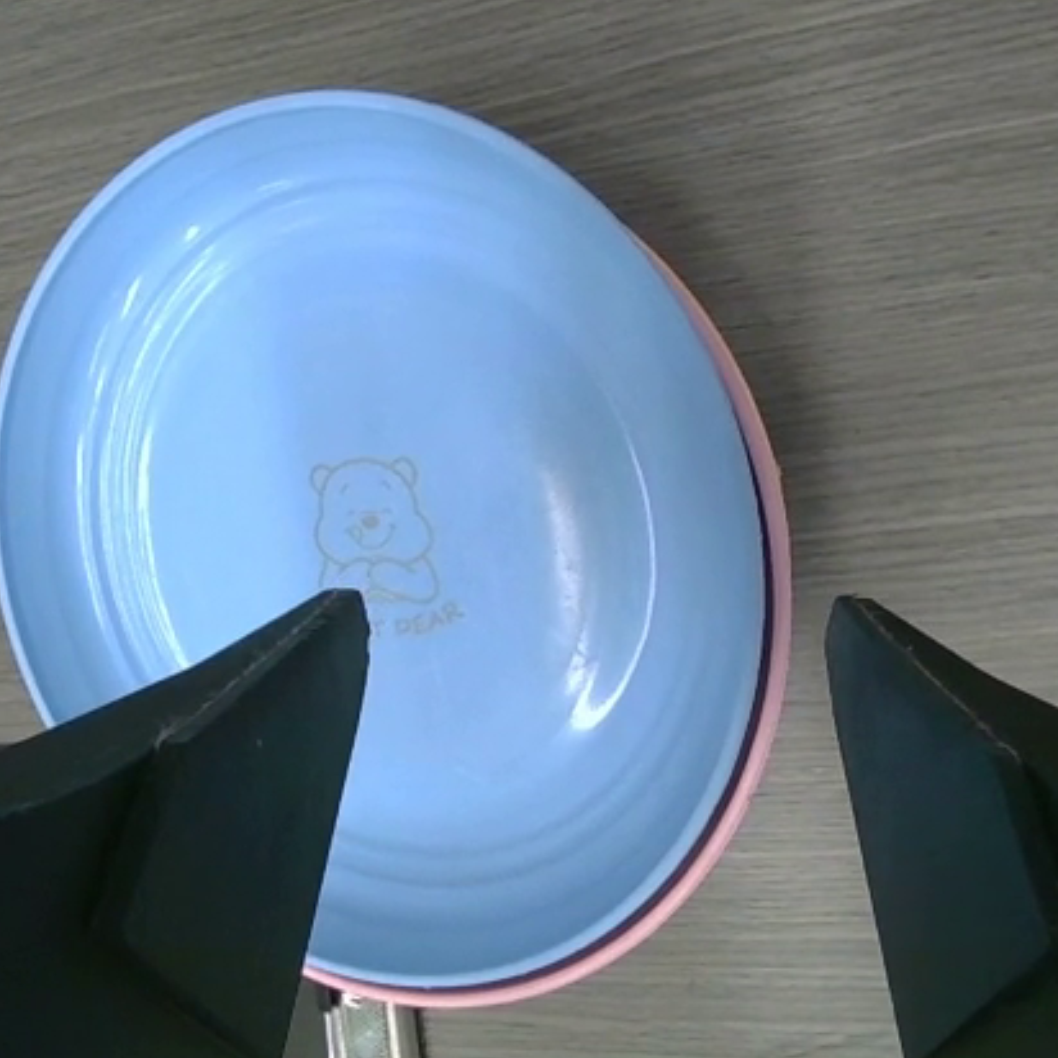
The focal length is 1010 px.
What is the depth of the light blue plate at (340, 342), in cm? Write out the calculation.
Real size ≈ 19.3 cm
Edges: (69, 230), (711, 815)
Size in the image = √((711 - 69)² + (815 - 230)²) = 869 px
Distance = focal length · real size / size in the image = 1010 · 19.3 / 869 = 22.4 cm
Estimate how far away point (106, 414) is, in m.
0.25
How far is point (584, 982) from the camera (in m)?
0.28
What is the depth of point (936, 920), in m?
0.10
